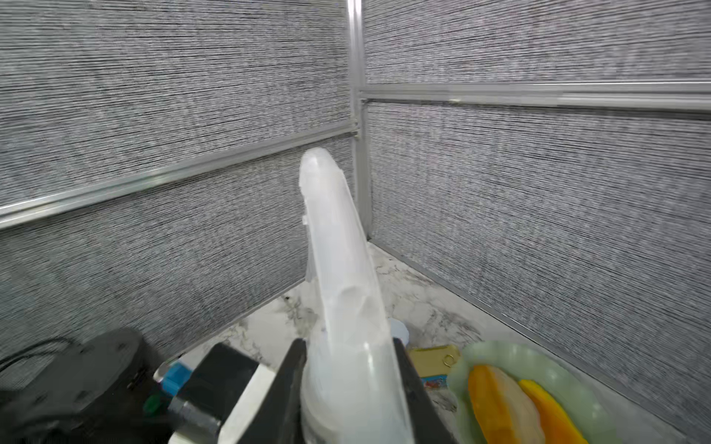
> How far does the point at 433,90 lie from the point of view of this shot?
Approx. 21.8 in
> i need the depth for the nozzle at 338,268
Approx. 3.7 in
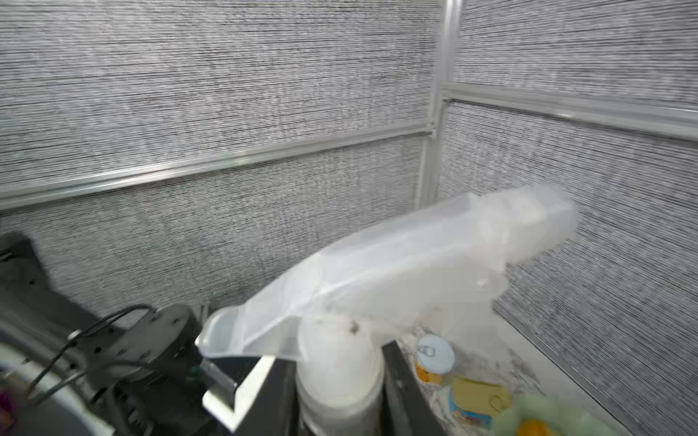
> How far does the flat yellow tin at 477,400 lie from the point of view of this shot?
Approx. 16.6 in
> i need the depth for the point at 375,197
Approx. 30.4 in
